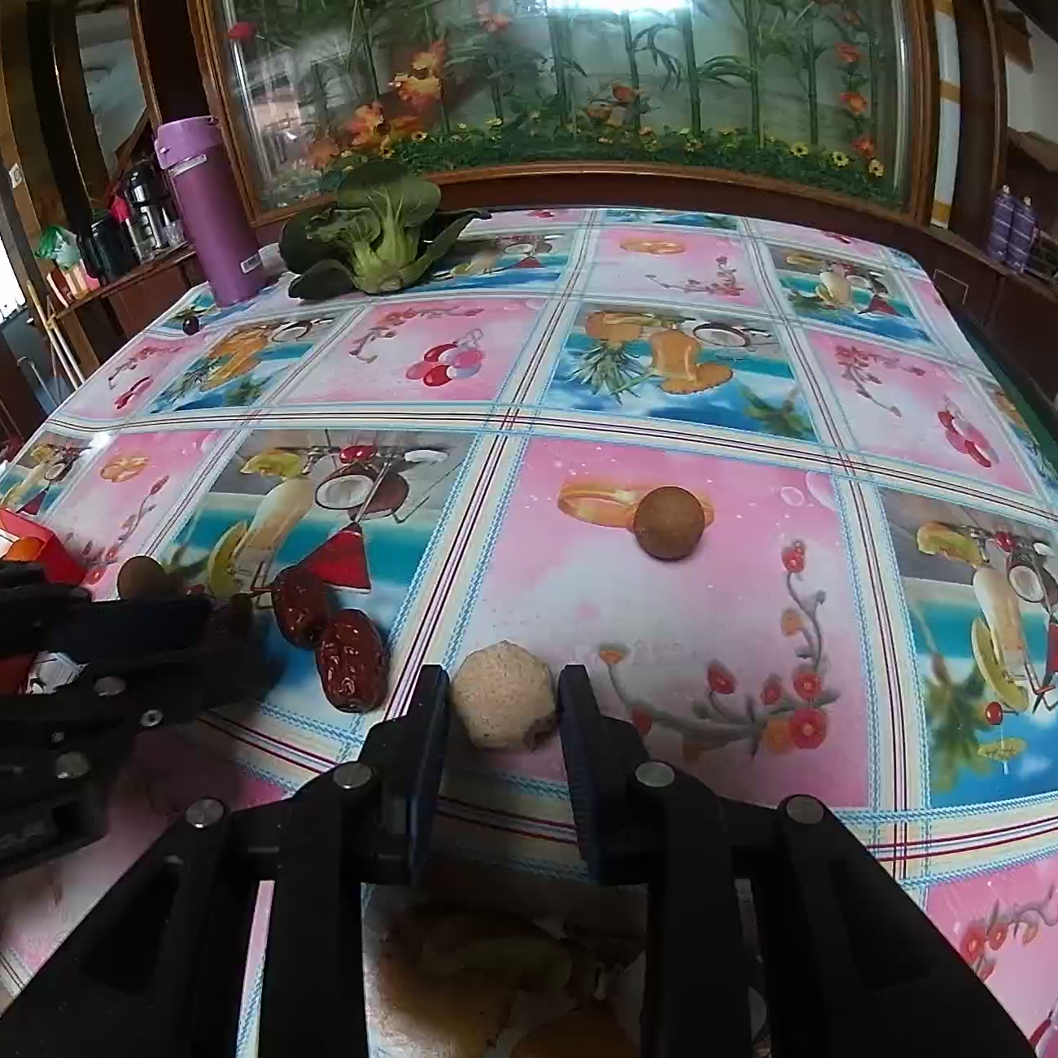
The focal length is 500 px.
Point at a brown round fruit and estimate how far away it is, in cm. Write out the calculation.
Position in the image: (669, 523)
Edge pixels: (657, 557), (680, 488)
Span in pixels = sqrt((680 - 657)^2 + (557 - 488)^2) = 73 px
Actual span ≈ 2.2 cm
Depth = focal length * actual span / span in pixels = 500 * 2.2 / 73 = 15.1 cm
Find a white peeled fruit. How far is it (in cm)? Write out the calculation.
Position in the image: (501, 692)
Edge pixels: (495, 643), (509, 748)
Span in pixels = sqrt((509 - 495)^2 + (748 - 643)^2) = 106 px
Actual span ≈ 2.6 cm
Depth = focal length * actual span / span in pixels = 500 * 2.6 / 106 = 12.3 cm
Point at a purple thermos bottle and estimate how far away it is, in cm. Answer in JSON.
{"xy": [198, 203], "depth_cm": 33.2}
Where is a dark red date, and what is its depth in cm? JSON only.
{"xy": [352, 652], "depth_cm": 13.0}
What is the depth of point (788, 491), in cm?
16.5
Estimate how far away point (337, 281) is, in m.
0.345
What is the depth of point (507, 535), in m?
0.167
